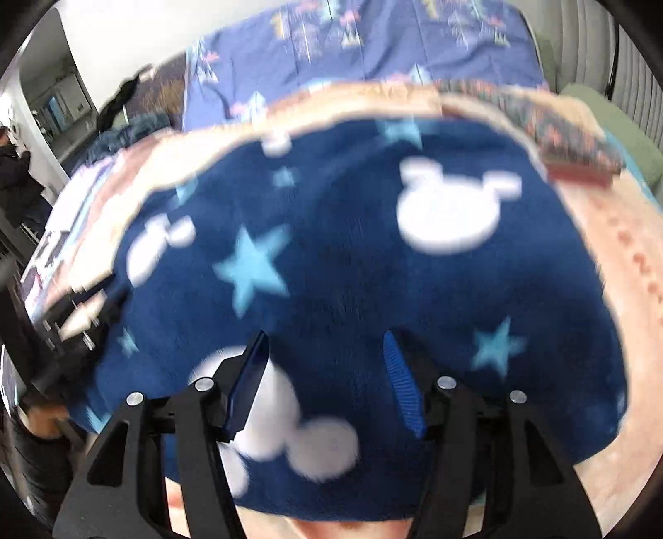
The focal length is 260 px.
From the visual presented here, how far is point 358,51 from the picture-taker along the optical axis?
629 millimetres

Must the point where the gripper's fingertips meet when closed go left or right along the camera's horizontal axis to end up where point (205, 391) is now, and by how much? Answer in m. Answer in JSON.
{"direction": "left", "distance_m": 0.041}

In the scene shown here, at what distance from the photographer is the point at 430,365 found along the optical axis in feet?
0.268

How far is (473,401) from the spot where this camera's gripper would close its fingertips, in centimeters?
8.0

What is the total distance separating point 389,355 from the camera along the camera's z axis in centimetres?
10.2

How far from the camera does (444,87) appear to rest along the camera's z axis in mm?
307

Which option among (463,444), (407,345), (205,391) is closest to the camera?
(463,444)

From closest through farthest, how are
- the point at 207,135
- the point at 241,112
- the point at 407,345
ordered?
the point at 407,345 → the point at 207,135 → the point at 241,112

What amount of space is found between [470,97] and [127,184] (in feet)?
2.584

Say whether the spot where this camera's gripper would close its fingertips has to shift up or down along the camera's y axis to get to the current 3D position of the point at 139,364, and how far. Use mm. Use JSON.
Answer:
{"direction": "down", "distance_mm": 37}

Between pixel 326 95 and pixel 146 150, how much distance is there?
0.560 meters

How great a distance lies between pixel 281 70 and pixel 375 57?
333 mm

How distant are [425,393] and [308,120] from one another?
53.8 cm

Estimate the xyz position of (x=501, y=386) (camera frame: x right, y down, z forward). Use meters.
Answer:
(0.074, 0.051, 0.082)

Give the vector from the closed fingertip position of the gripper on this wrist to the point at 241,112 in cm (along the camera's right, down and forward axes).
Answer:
(-32.2, -61.1, 63.9)

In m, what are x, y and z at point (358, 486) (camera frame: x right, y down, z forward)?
(0.012, 0.093, 0.078)

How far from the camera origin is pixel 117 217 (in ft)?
1.292

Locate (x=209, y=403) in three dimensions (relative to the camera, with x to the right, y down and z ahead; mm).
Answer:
(-38, 43, 66)

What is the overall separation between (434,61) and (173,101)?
103.3 cm

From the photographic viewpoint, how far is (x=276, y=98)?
0.739 meters

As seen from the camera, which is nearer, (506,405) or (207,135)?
(506,405)

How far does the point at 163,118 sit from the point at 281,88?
21.41 inches

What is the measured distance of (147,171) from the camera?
511 mm

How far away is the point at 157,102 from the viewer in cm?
76.3

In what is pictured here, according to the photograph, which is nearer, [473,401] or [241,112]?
[473,401]

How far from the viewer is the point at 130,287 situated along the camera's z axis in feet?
0.616
